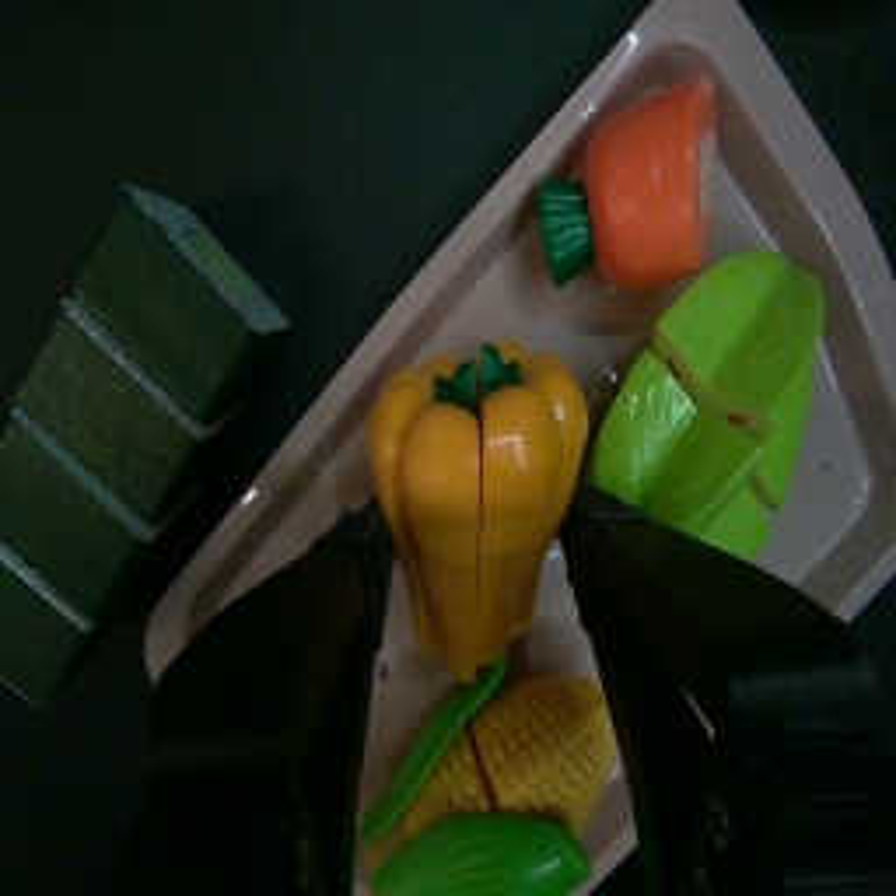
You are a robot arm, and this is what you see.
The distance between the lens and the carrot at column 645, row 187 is 12cm.
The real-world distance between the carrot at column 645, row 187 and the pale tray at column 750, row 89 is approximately 5cm.
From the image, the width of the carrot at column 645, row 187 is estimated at 3cm.
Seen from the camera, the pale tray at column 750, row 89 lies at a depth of 14cm.
